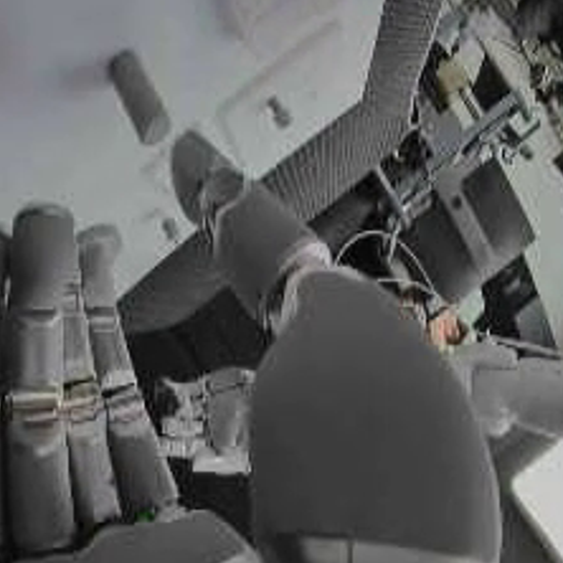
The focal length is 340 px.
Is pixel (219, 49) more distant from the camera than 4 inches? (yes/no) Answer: yes
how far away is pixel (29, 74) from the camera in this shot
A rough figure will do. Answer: 4 inches
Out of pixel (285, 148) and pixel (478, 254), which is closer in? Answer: pixel (285, 148)
